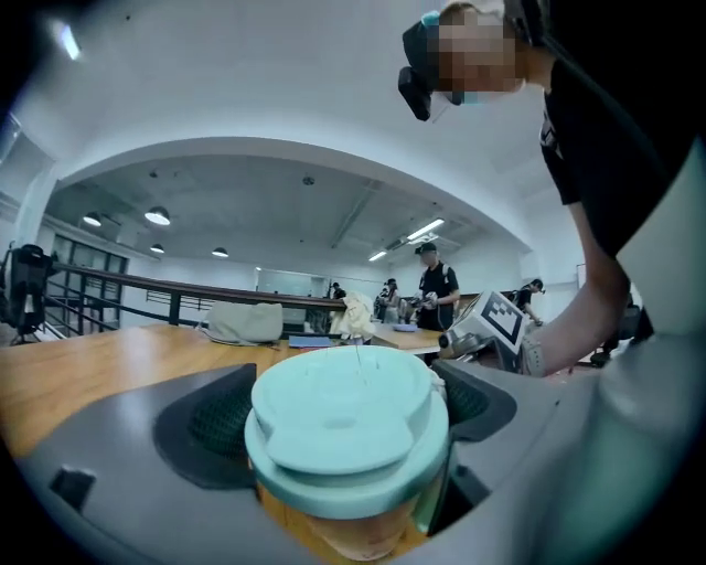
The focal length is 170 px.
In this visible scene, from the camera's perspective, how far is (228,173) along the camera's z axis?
243.1 cm

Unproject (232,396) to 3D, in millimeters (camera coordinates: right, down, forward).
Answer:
(-66, 63, 70)

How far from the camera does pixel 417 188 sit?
4.818 ft

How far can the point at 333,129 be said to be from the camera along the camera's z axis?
1.136 metres

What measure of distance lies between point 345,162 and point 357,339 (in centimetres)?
139.5

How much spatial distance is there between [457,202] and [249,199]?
4.016 metres

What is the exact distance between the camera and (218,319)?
61.0 centimetres

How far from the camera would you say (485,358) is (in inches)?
5.64

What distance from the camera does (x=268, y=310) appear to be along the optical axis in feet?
2.341

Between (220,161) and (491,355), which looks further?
(220,161)

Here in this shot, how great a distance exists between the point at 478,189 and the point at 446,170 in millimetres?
619

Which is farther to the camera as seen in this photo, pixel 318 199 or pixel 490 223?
pixel 318 199

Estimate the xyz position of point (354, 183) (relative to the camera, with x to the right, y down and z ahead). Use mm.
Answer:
(66, -1886, 2882)

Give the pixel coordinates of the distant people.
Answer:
(435, 289)

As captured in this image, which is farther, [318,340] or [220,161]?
[220,161]

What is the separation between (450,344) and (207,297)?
1130 mm

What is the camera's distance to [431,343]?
3.515ft

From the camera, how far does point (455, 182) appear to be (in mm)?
1539
